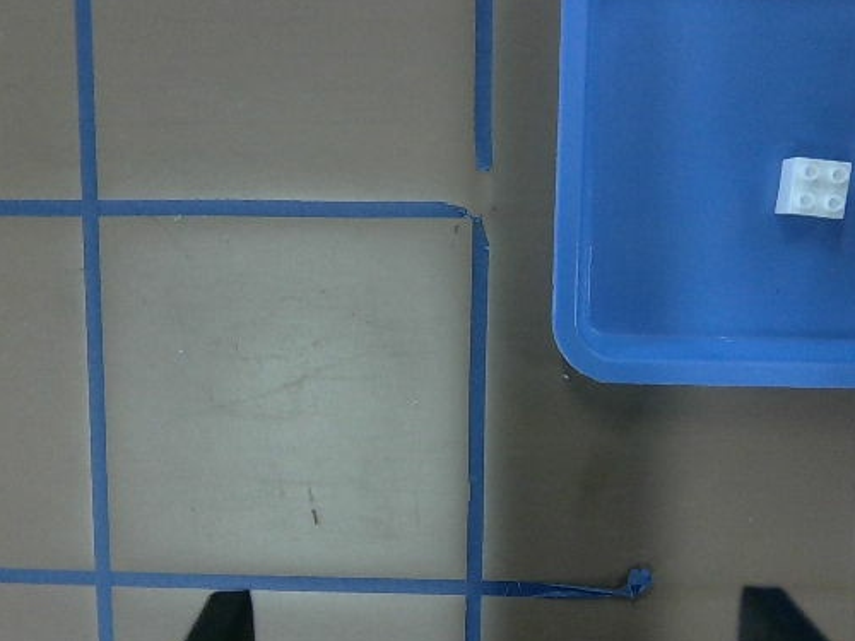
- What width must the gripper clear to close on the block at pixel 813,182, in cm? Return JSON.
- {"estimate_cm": 3.7}
